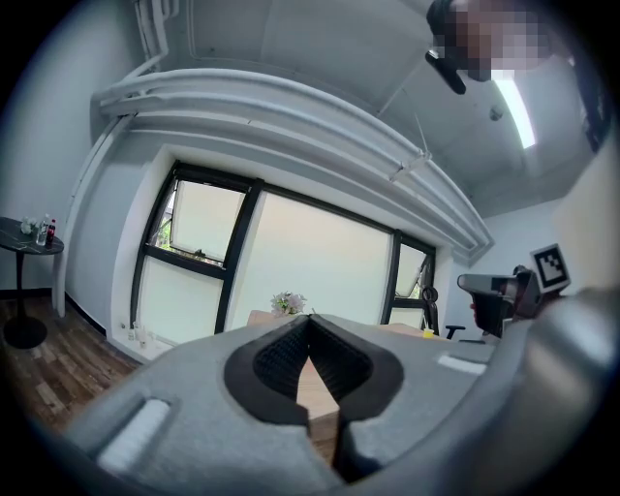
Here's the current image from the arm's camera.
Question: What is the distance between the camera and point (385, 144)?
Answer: about 82 cm

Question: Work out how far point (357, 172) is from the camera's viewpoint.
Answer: about 122 cm

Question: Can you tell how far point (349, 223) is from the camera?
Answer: about 155 cm

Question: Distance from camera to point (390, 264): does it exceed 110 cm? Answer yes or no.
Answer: yes

